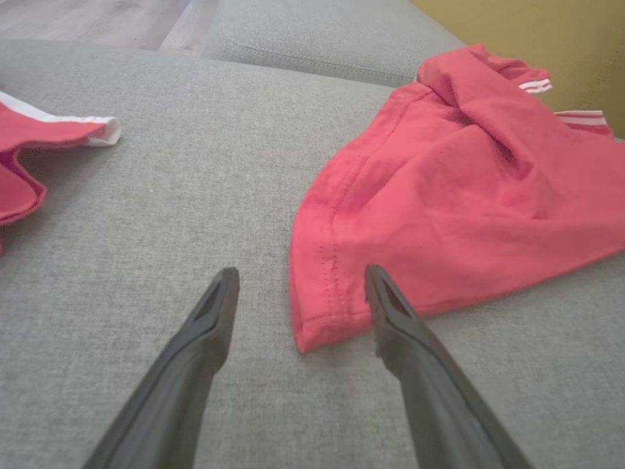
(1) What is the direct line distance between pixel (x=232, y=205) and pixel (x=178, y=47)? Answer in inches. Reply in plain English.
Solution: Estimated: 55.4 inches.
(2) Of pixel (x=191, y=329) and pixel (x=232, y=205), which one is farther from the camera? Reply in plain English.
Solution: I think pixel (x=232, y=205).
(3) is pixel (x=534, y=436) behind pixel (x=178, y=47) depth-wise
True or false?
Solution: false
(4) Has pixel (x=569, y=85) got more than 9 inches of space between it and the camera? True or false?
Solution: true
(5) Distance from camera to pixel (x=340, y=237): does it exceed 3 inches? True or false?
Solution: true
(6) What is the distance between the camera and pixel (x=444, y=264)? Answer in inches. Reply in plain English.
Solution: 5.6 inches.
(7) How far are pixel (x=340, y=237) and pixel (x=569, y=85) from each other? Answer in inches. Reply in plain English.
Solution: Estimated: 25.5 inches.
